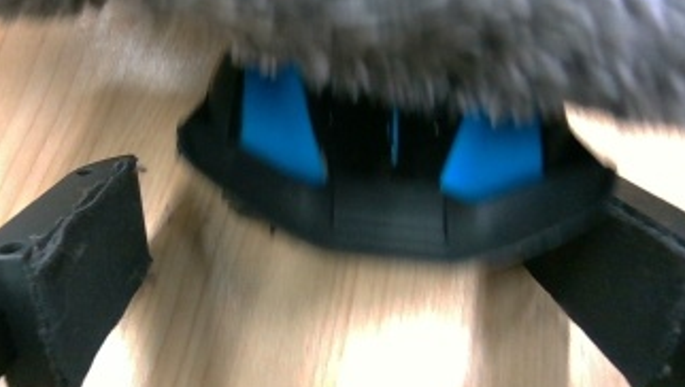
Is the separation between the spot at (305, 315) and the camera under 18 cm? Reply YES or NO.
YES
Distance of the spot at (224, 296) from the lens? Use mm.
around 95 mm
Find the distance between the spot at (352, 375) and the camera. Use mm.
around 91 mm
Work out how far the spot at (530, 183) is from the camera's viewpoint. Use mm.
around 67 mm
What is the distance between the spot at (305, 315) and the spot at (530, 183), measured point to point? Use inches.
around 2.0 in
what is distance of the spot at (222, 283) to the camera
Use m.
around 0.096 m
